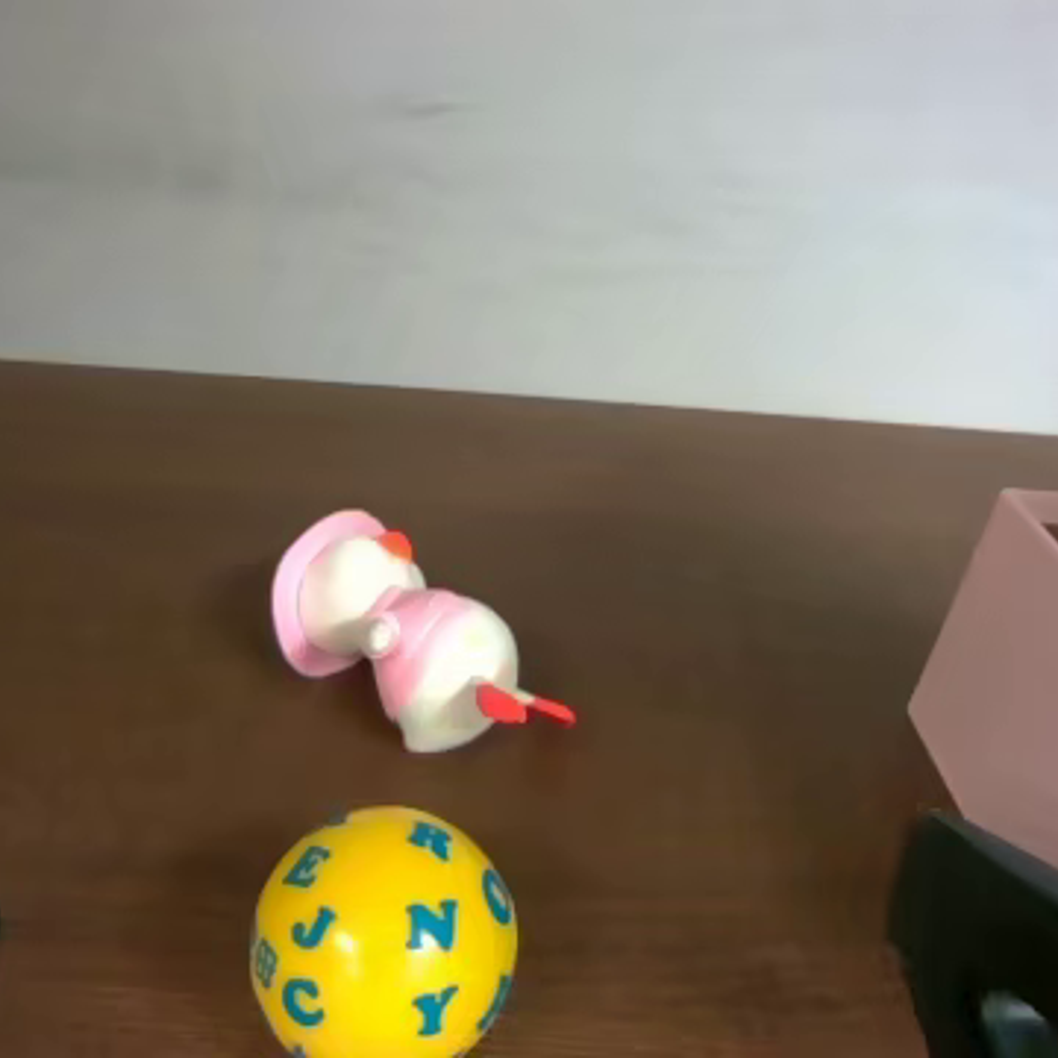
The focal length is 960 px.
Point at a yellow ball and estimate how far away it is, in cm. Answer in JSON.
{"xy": [383, 930], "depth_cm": 22.3}
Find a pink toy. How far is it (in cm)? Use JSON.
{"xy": [360, 606], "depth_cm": 34.9}
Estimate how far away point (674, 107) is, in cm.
53.6
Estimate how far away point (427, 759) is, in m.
0.341
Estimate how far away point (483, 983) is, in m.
0.233
